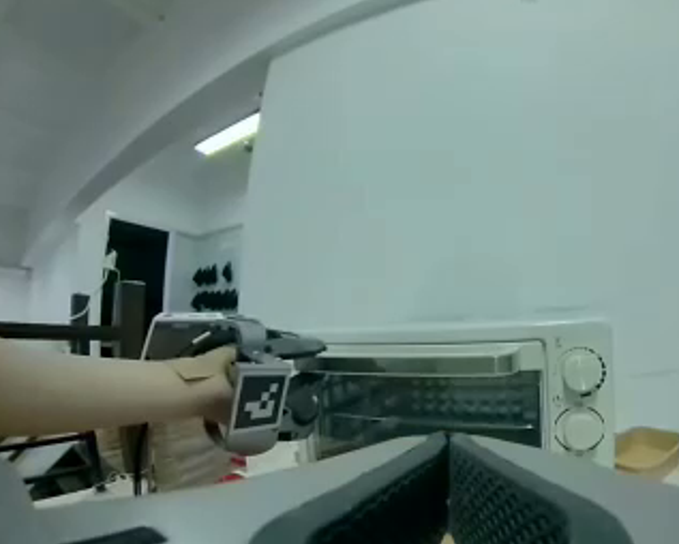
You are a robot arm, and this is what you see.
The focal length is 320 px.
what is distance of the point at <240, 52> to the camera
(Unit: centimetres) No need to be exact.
134 centimetres

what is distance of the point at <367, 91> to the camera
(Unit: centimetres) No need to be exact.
93 centimetres

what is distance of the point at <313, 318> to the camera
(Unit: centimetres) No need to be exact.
92 centimetres

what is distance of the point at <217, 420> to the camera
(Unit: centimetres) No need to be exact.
26 centimetres

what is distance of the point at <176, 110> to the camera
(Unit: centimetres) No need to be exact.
165 centimetres

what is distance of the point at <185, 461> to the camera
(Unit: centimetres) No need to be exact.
227 centimetres

